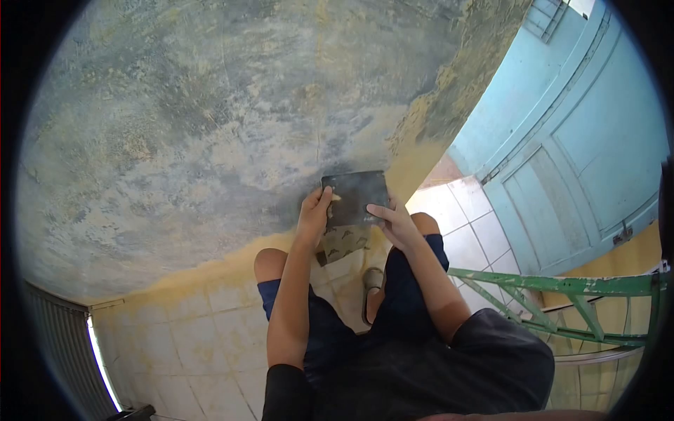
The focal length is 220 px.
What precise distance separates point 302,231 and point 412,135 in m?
0.337

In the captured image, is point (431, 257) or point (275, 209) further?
point (275, 209)

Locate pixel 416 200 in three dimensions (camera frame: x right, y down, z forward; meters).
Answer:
(0.417, -0.063, 1.230)

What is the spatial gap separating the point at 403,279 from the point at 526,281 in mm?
371

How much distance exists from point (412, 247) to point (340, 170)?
0.244m

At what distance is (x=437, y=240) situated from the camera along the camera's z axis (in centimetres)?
50.6

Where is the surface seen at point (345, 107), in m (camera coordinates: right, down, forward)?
(-0.001, -0.176, 0.340)

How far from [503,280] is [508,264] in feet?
2.691

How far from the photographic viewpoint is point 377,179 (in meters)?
0.464

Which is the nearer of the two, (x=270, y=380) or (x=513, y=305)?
(x=270, y=380)

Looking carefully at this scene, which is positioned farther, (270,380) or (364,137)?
(364,137)

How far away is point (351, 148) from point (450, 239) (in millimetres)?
939

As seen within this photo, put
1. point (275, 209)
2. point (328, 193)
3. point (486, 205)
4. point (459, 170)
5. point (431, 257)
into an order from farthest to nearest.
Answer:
1. point (459, 170)
2. point (486, 205)
3. point (275, 209)
4. point (328, 193)
5. point (431, 257)

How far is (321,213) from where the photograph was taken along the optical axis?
1.411 ft

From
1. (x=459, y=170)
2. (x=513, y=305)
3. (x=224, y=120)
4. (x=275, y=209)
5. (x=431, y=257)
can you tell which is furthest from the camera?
(x=459, y=170)

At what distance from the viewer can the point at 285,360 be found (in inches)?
12.67

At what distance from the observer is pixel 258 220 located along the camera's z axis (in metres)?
0.573

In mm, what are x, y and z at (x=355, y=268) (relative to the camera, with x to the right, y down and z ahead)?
(46, 273, 1004)

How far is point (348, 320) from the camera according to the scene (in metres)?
0.865

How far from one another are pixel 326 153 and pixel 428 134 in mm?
272

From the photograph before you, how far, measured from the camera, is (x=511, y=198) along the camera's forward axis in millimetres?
1079

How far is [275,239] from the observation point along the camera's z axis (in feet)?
2.665

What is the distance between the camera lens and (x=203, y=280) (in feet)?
2.803
